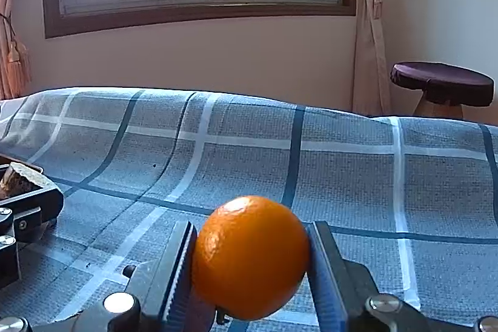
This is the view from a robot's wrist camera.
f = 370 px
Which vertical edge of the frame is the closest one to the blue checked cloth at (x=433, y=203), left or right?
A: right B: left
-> A
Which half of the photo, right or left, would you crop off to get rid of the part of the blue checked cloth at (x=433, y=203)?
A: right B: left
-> A
